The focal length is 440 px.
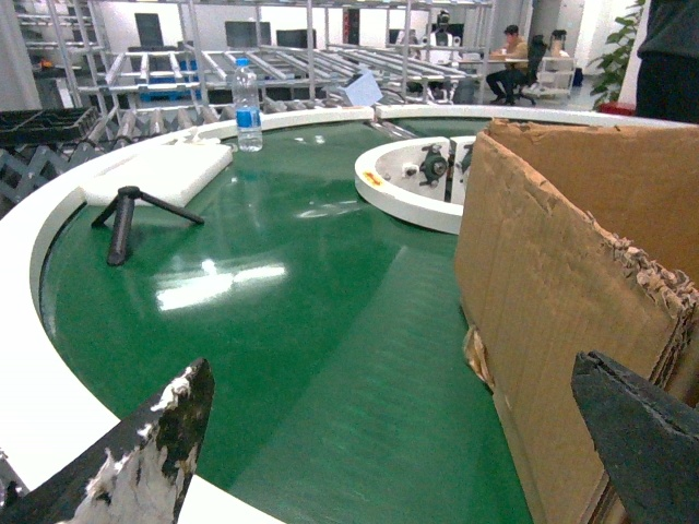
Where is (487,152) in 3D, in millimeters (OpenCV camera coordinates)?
(110, -104, 382)

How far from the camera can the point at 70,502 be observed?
62mm

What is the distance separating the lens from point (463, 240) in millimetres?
453

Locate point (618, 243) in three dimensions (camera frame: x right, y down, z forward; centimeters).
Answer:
(11.0, -1.2, 18.7)

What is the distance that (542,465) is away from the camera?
265 mm

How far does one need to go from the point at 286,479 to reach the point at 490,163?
0.295m

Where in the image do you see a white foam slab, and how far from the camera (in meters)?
[165,174], 0.848 meters

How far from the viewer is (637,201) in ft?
1.487

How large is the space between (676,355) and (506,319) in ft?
0.563

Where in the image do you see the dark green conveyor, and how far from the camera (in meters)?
[296, 317], 0.495 meters

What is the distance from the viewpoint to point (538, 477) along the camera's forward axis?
10.53 inches

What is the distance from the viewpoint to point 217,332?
1.541 ft

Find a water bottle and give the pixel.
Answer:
[248, 106]

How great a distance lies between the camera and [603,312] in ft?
0.646

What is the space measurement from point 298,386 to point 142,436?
33.5 centimetres

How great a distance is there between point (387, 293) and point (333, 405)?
191 mm

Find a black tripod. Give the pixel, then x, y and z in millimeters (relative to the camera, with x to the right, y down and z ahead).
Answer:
(123,218), at (-337, -77, 632)

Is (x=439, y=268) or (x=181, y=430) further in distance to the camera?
(x=439, y=268)

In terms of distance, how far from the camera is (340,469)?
0.323 meters

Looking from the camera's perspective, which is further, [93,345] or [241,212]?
[241,212]

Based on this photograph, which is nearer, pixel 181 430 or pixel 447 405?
pixel 181 430
